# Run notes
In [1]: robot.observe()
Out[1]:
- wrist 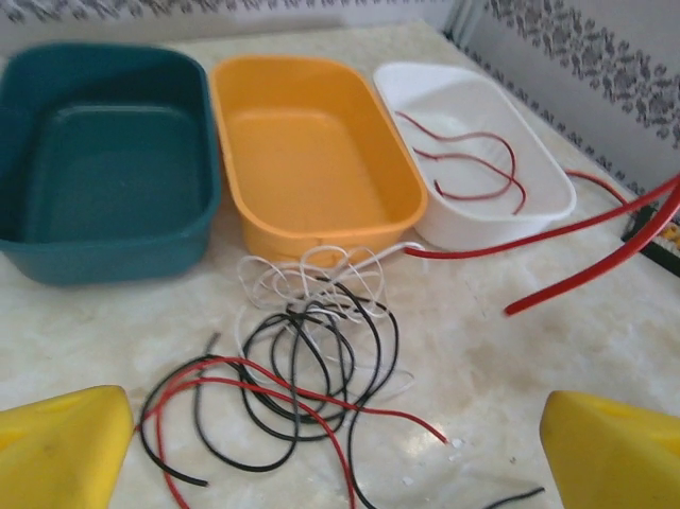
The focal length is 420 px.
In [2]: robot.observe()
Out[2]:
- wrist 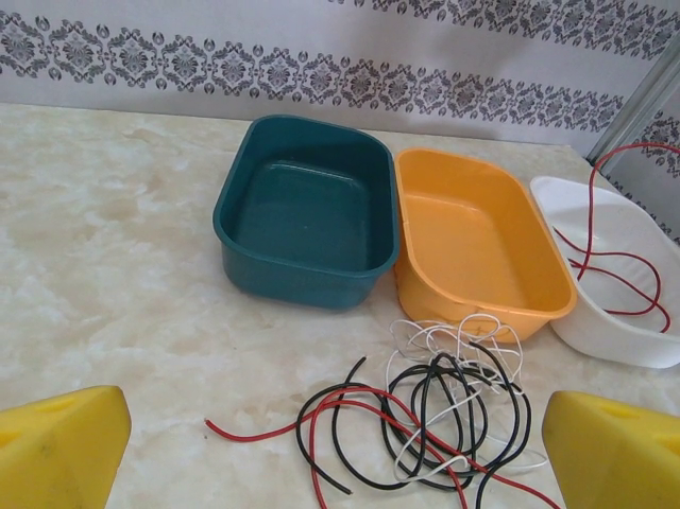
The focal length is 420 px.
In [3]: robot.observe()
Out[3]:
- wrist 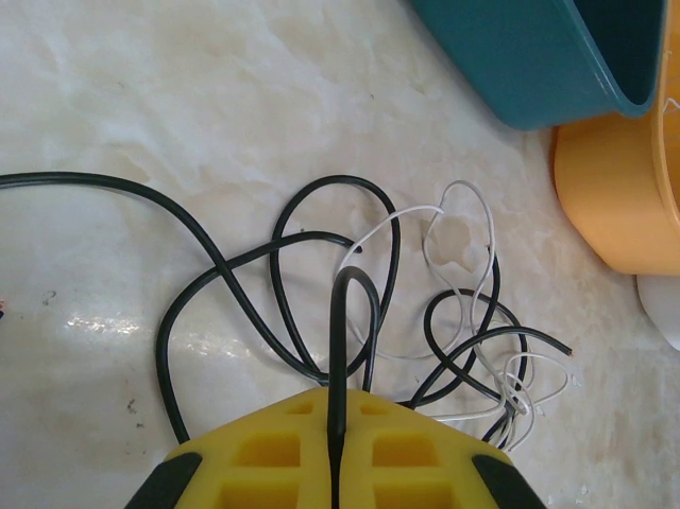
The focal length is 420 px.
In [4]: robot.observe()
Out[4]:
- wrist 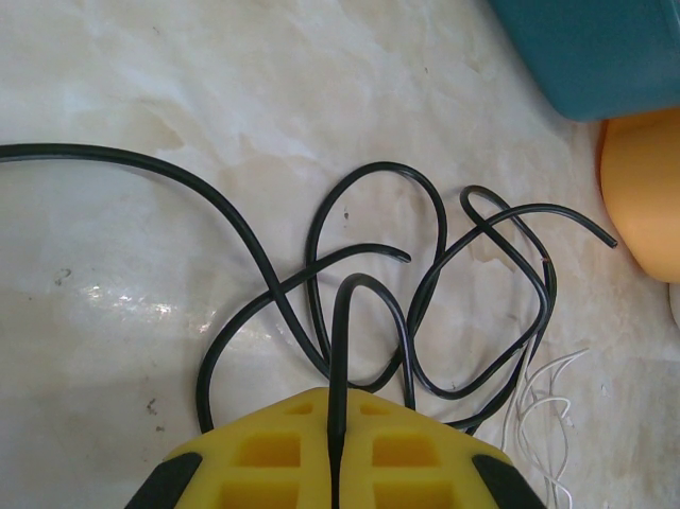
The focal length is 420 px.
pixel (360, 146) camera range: 14.4cm.
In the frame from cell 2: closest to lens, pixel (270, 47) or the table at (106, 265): The table at (106, 265).
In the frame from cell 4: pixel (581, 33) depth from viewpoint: 17.3cm.
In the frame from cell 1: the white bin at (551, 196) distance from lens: 42.0cm.
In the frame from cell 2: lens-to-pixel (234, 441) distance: 29.0cm.
